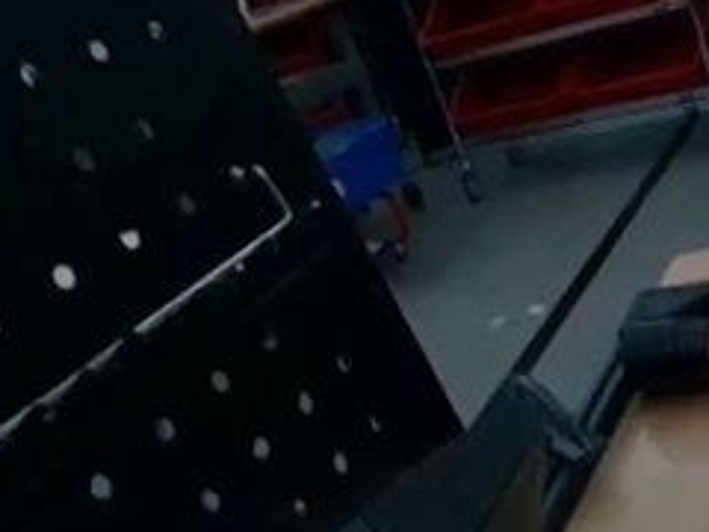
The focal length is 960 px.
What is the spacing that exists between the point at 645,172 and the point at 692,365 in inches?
123.39

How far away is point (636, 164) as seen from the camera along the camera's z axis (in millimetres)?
3679

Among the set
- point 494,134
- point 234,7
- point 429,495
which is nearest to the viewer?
point 429,495

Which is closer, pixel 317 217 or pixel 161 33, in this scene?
pixel 161 33

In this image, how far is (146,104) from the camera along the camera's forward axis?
15.65 inches

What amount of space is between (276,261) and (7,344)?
0.403 ft

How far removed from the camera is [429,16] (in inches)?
154.55

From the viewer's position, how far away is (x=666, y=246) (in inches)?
110.56

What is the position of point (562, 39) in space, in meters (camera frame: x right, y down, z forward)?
(0.799, -0.878, 3.637)

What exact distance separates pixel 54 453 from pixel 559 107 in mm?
3464

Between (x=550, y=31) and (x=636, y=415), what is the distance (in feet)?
10.376

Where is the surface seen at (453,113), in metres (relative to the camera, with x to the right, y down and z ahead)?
(0.405, -0.616, 3.901)

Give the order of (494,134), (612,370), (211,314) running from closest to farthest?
(211,314), (612,370), (494,134)

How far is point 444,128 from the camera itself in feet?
13.206

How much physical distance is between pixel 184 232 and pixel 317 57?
3.920 meters

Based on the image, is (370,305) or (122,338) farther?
(370,305)

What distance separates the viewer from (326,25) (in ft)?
13.534

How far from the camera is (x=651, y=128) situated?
3.967 m

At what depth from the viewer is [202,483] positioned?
37.7 centimetres

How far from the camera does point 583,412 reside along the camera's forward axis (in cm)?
57.7

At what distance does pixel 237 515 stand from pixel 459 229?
3491 millimetres

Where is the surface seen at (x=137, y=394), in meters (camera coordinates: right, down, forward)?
(-0.073, 0.045, 0.365)

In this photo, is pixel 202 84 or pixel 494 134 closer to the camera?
pixel 202 84
